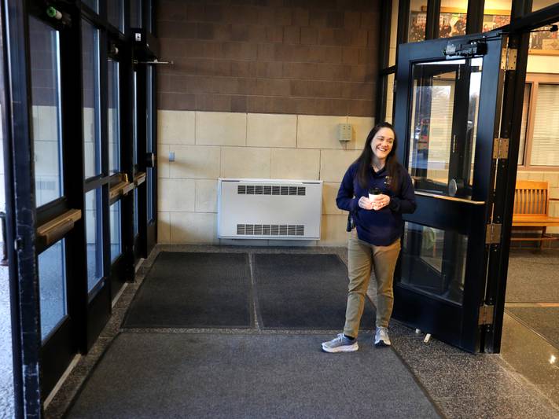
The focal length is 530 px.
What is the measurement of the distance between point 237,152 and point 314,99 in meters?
1.07

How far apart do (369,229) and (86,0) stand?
2216 mm

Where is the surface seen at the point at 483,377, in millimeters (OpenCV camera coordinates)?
(1173, 966, 3019)

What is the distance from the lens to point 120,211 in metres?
4.51

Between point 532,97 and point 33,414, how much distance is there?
6251mm

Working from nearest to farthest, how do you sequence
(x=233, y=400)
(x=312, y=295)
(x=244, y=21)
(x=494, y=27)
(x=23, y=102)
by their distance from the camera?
(x=23, y=102)
(x=233, y=400)
(x=494, y=27)
(x=312, y=295)
(x=244, y=21)

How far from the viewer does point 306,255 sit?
19.1 feet

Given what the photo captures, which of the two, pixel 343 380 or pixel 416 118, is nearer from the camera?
pixel 343 380

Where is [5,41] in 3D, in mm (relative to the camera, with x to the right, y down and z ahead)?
(-1077, -660, 2074)

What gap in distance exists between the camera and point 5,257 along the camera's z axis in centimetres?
232

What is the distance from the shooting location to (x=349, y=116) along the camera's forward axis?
608 cm

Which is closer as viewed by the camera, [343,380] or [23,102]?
[23,102]

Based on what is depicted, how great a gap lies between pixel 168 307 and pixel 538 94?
5.16 m

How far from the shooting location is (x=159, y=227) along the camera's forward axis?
606 cm

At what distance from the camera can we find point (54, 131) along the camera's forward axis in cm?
281

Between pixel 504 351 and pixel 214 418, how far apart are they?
6.52ft

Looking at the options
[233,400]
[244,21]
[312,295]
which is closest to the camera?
[233,400]

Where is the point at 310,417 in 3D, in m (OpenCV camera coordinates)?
(0.15, 0.99, 2.52)

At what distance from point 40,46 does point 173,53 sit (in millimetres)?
3371

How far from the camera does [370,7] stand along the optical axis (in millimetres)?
5897

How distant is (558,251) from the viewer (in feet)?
21.1

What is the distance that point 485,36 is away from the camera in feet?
10.2

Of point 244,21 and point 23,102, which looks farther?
point 244,21
